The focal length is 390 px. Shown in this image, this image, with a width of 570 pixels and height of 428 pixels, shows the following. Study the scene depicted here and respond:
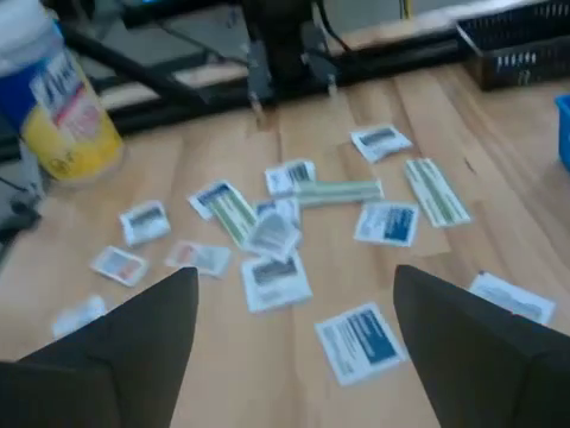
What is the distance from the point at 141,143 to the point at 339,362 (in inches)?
16.72

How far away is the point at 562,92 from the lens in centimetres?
43.5

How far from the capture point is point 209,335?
30.5 centimetres

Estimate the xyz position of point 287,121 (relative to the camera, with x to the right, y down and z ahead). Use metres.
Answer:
(0.003, -0.120, 0.505)

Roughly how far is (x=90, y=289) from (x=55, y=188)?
223 mm

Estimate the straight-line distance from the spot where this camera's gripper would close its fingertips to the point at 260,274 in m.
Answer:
0.231

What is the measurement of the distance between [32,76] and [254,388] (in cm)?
39.2

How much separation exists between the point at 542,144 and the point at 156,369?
42.6cm

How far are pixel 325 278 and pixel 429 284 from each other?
23.4 centimetres

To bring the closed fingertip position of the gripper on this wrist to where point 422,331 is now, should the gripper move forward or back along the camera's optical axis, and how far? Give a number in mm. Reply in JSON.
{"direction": "back", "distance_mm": 18}

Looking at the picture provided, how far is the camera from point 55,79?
41.6 centimetres

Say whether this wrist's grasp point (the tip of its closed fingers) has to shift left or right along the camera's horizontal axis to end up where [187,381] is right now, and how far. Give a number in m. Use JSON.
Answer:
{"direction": "left", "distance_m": 0.077}

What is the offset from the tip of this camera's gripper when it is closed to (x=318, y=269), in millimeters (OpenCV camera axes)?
(24, 28, 222)

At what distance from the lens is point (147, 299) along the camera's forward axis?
79 millimetres

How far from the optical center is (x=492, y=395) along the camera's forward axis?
0.070 meters

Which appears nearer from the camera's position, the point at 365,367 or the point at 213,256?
the point at 365,367

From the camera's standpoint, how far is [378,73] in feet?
1.743

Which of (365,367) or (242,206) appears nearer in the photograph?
(365,367)

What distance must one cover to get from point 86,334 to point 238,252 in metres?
0.299

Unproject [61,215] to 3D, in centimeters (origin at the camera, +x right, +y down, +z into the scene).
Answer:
(-28.0, 0.2, 46.3)

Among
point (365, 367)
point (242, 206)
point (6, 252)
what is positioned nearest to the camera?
point (365, 367)

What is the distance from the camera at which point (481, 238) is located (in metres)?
0.322

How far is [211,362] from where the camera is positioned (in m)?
0.289

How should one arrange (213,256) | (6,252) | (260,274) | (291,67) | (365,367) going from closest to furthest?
(365,367) < (260,274) < (213,256) < (6,252) < (291,67)

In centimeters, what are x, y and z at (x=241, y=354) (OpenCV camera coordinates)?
(-3.3, 10.7, 28.8)

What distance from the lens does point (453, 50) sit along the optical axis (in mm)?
518

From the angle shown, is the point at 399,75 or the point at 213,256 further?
the point at 399,75
